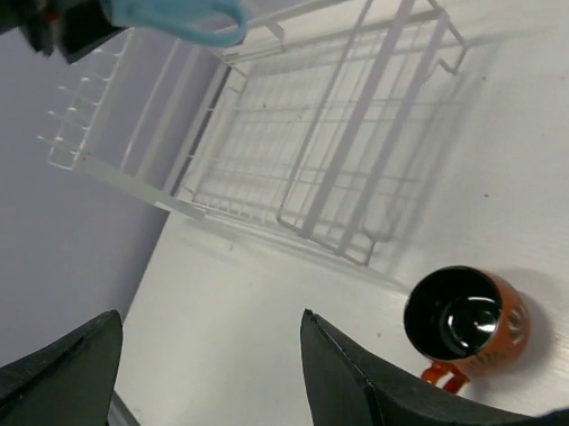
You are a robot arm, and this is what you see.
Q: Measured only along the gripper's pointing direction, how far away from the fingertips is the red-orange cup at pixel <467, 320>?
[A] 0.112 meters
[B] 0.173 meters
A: [A]
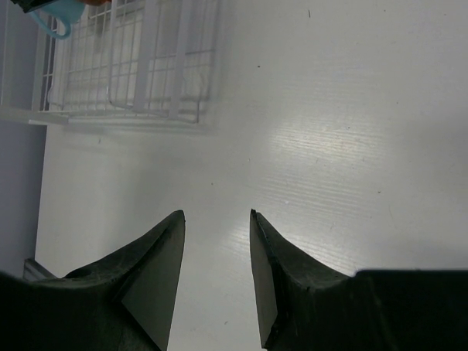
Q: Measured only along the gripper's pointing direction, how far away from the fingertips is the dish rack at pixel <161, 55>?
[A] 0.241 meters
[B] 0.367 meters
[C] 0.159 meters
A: [B]
